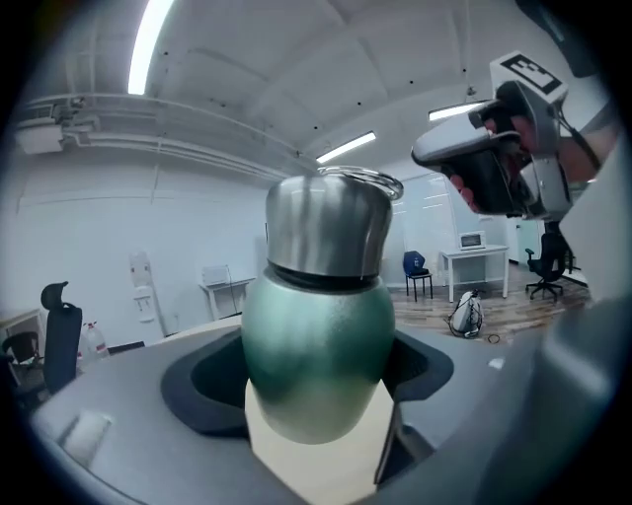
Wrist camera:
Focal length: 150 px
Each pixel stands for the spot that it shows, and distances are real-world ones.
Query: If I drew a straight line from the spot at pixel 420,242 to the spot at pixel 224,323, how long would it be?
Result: 3.49m
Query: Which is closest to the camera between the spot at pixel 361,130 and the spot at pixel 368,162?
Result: the spot at pixel 361,130
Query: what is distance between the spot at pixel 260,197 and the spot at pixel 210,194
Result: 1.06m
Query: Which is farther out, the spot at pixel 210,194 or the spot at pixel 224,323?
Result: the spot at pixel 210,194
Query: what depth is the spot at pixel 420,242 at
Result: 2.80m
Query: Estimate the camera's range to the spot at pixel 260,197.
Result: 3.04m
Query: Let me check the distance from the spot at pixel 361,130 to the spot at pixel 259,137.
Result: 2.24m
